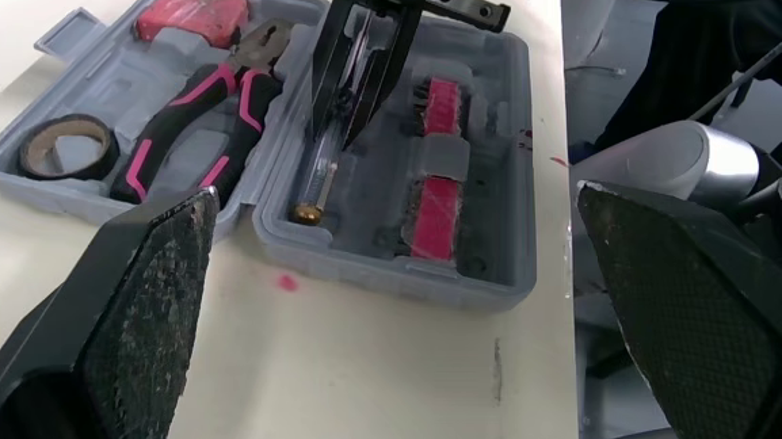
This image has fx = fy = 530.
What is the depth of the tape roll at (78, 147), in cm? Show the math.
Real size ≈ 4.1 cm
Edge pixels: (19, 147), (118, 147)
Size in the image = 118 − 19 = 99 px
Distance from the camera = focal length × real size ÷ size in the image = 530 × 4.1 ÷ 99 = 21.9 cm
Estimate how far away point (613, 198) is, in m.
0.093
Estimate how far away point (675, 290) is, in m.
0.075
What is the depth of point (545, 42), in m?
0.372
